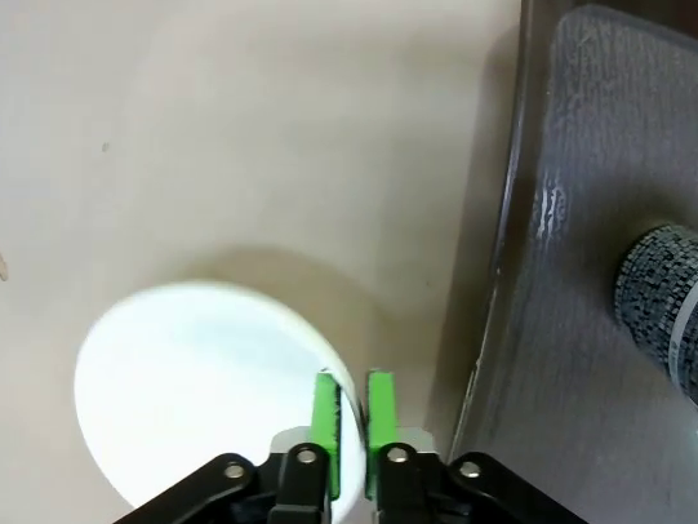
Let me know the depth of the surface at <136, 261>. Roughly is fine.
The estimated depth of the surface at <136, 261> from the camera is 19cm.
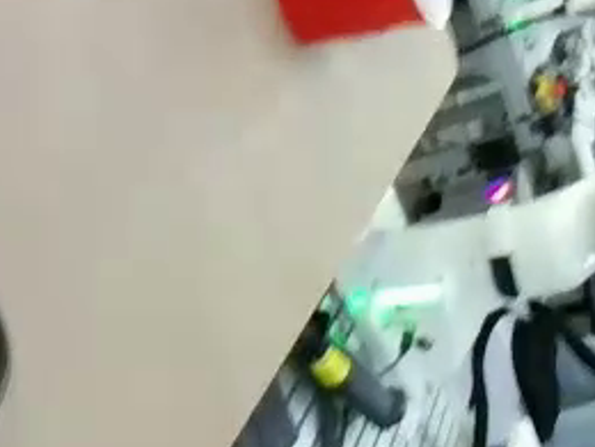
Let me know the depth of the surface at <593, 63>. Roughly is fine.
The estimated depth of the surface at <593, 63> from the camera is 253cm.
